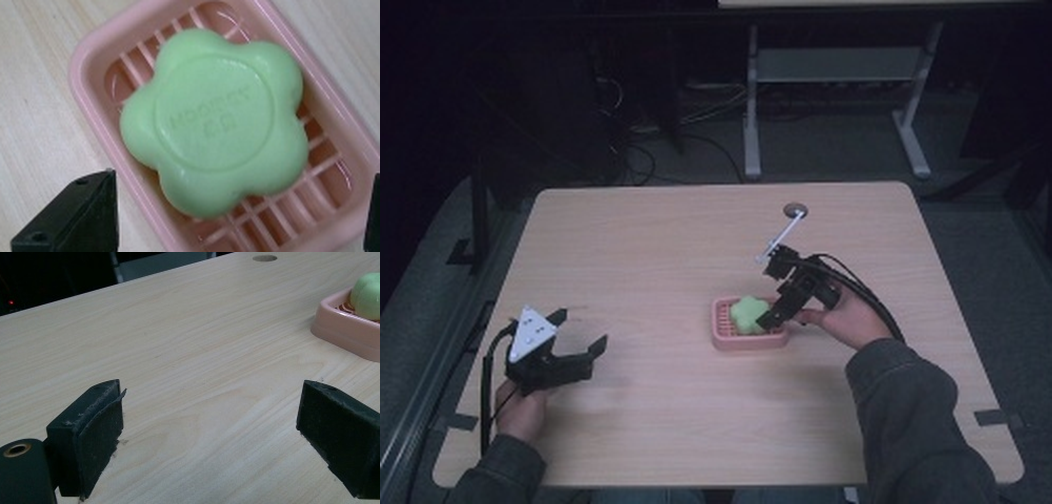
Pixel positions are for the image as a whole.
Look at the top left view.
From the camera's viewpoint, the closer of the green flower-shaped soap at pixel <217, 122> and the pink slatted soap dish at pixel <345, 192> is the green flower-shaped soap.
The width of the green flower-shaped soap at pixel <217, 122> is 5.8 cm.
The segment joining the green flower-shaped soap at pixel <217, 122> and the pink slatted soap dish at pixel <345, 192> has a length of 6.3 cm.
